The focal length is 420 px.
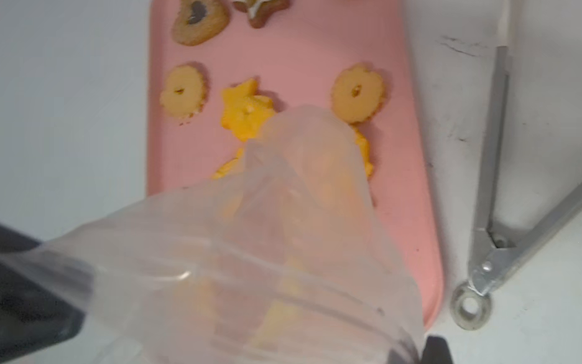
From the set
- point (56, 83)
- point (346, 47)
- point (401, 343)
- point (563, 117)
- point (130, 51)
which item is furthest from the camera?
point (56, 83)

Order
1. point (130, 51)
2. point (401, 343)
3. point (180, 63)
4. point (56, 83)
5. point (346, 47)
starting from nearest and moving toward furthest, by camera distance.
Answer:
point (401, 343)
point (346, 47)
point (180, 63)
point (130, 51)
point (56, 83)

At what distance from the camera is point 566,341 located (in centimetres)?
20.9

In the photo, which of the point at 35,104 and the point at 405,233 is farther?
the point at 35,104

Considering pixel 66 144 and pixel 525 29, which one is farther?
pixel 66 144

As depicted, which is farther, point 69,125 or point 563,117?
point 69,125

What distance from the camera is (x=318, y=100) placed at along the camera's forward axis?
11.88 inches

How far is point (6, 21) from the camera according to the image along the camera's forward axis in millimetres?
507

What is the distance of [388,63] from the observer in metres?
0.280

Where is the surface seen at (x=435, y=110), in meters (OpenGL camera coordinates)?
(0.097, 0.044, -0.261)

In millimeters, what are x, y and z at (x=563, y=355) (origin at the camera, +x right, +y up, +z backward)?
(146, -88, -210)

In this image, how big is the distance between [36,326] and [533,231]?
0.220m

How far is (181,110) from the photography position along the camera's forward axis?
359mm

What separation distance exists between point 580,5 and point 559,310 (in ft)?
0.576

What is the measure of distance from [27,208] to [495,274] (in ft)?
1.283

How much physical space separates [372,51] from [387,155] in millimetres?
73

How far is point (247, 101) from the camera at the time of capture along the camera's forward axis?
0.324 metres

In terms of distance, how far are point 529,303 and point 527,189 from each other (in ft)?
0.197

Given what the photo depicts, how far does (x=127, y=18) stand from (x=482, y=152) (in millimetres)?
344

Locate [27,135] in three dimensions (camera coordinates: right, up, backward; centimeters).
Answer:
(-23.3, 4.5, -44.9)

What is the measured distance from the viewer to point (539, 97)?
0.230 m

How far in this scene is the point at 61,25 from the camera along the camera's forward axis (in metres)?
0.463

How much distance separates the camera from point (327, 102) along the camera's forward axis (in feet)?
0.977
